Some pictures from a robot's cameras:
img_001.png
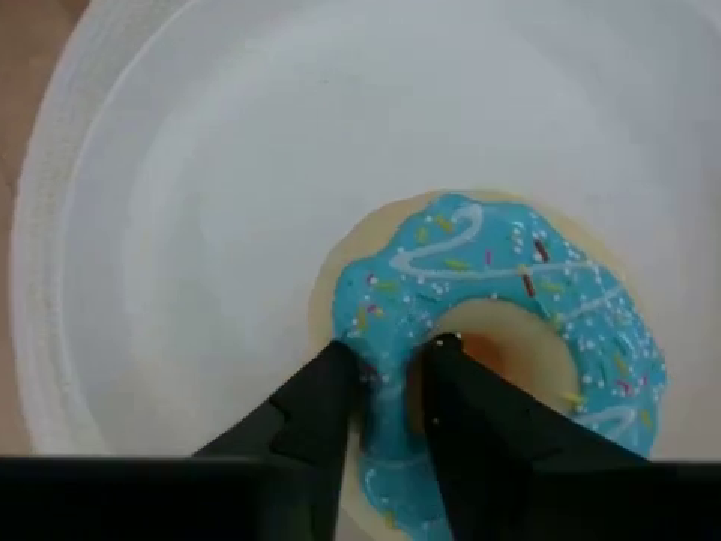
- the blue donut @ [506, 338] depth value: 104 millimeters
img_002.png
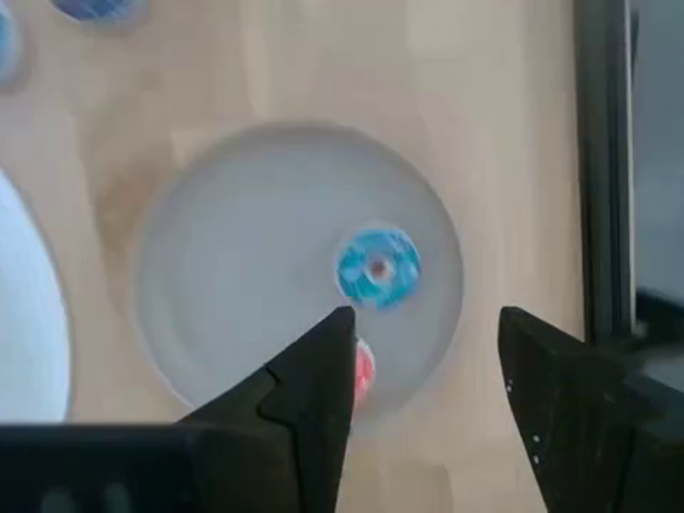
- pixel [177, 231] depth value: 263 millimeters
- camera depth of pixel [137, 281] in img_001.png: 153 millimeters
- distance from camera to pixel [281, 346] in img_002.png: 282 millimeters
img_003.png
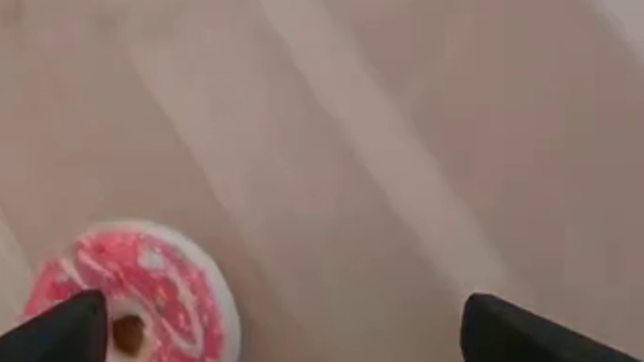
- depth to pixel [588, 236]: 138 millimeters
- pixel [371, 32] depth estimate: 147 millimeters
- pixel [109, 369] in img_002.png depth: 284 millimeters
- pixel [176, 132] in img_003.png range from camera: 144 millimeters
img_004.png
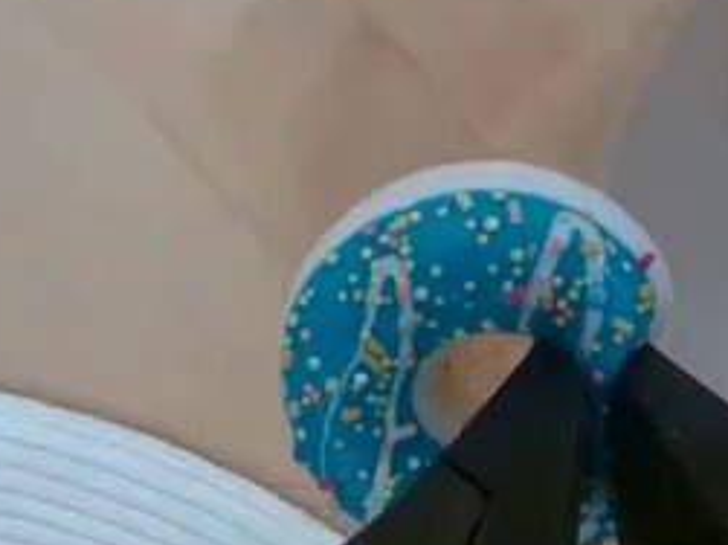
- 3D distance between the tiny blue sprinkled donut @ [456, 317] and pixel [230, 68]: 104 millimeters
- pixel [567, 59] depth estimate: 177 millimeters
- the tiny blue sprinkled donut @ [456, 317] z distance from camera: 104 millimeters
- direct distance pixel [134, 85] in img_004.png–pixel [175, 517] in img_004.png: 90 millimeters
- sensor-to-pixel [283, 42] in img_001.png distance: 170 millimeters
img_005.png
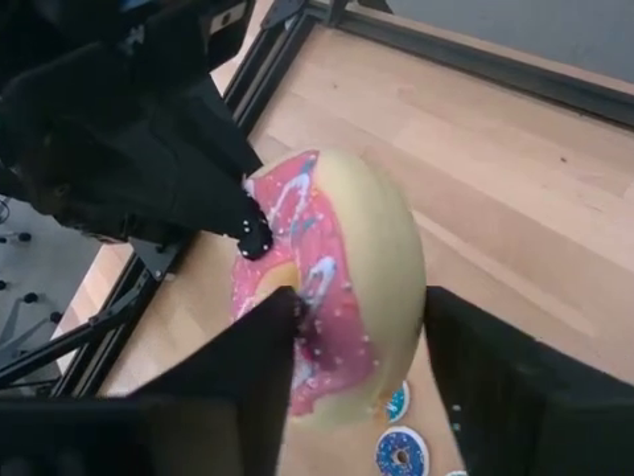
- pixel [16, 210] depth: 3400 millimeters
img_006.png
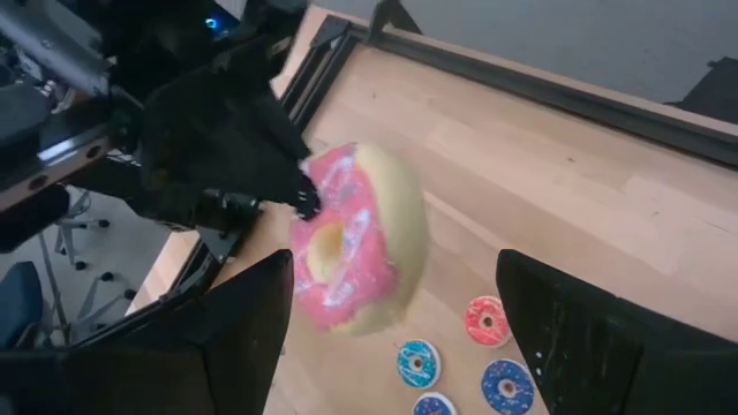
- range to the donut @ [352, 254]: 132 millimeters
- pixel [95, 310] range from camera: 2762 millimeters
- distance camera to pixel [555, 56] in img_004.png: 177 millimeters
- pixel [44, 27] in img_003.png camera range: 150 millimeters
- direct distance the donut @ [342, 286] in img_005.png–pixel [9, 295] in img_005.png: 3798 millimeters
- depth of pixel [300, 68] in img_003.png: 146 millimeters
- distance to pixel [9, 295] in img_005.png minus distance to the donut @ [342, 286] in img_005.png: 3040 millimeters
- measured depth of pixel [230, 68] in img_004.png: 190 millimeters
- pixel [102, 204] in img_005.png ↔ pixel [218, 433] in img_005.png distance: 129 millimeters
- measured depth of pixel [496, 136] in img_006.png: 429 millimeters
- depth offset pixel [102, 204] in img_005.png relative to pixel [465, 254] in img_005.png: -248 millimeters
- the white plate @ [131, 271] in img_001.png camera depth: 154 millimeters
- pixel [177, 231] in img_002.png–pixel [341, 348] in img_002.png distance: 197 millimeters
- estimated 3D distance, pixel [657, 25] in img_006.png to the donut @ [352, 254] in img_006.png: 1432 millimeters
